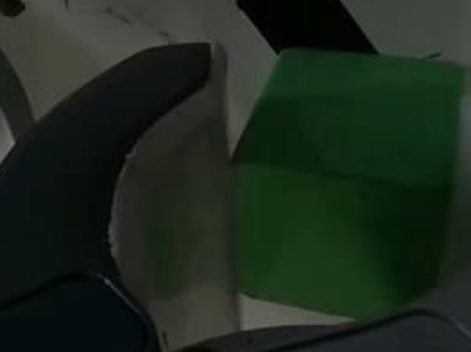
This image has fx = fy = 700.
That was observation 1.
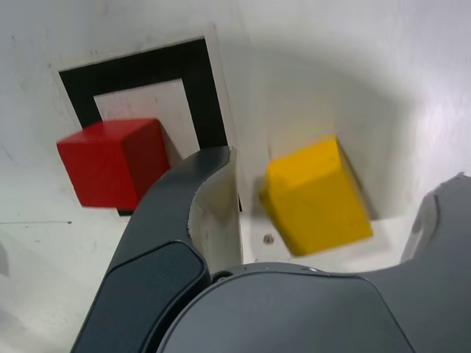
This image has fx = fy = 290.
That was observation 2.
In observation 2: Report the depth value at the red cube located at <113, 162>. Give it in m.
Around 0.146 m.
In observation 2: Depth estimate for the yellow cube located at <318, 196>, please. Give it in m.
Close to 0.135 m.
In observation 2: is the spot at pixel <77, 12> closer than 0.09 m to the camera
no
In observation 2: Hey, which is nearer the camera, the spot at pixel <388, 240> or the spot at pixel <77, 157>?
Looks like the spot at pixel <77, 157>.
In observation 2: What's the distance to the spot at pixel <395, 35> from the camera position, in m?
Approximately 0.126 m.
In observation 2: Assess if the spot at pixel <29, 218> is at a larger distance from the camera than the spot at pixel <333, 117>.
yes
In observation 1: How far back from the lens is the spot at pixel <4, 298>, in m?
Maybe 0.072 m.
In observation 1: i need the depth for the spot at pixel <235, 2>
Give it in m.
Around 0.153 m.
